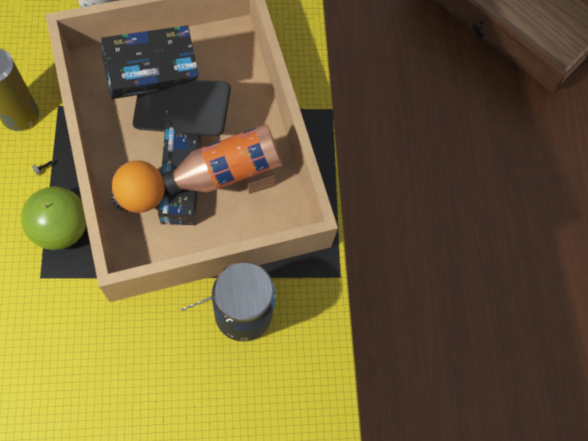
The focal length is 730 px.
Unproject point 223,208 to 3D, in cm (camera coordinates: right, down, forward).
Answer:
(-9.5, -1.6, 99.0)

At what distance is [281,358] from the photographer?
0.93m

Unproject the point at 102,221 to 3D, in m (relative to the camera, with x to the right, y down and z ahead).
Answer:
(-0.253, 0.002, 0.957)

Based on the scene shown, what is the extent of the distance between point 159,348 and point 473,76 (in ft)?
4.75

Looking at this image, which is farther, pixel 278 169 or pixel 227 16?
pixel 227 16

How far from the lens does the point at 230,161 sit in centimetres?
90.4

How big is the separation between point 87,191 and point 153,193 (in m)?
0.08

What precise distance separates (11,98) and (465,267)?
1254 millimetres

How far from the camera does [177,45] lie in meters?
0.94

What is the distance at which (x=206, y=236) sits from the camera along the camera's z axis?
97.4cm

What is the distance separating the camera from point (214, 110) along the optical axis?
957 millimetres

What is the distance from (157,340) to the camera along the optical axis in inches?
36.37

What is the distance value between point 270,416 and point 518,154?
1328 mm

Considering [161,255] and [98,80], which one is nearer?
[161,255]

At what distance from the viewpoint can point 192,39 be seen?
1.08 meters

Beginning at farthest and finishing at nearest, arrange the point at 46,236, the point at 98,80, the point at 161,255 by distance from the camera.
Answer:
the point at 98,80 > the point at 161,255 > the point at 46,236

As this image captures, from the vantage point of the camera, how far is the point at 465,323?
180.6cm
